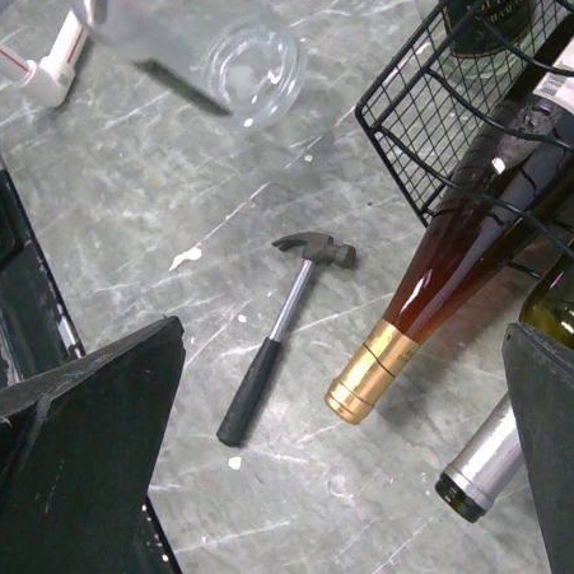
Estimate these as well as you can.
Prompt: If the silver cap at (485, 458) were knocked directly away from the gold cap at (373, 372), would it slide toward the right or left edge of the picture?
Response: right

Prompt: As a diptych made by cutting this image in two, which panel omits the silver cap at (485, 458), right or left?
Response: left

